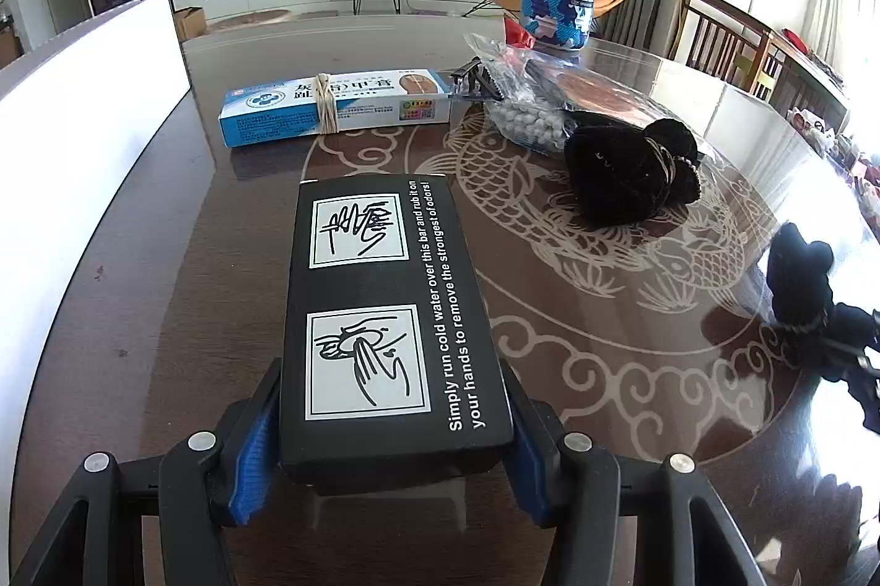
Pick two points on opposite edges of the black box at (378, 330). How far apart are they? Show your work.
Real span ≈ 5.9 cm
Endpoints: (284, 343), (486, 317)
Span in the image = sqrt((486 - 284)^2 + (343 - 317)^2) = 204 px
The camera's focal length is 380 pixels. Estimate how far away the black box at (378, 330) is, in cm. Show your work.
Distance from the camera = focal length * real span / span in the image = 380 * 5.9 / 204 = 11.0 cm
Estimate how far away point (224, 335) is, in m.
0.145
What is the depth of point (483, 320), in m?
0.107
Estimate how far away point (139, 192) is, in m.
0.207
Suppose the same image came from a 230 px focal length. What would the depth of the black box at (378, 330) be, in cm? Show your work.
Distance from the camera = focal length * real span / span in the image = 230 * 5.9 / 204 = 6.7 cm
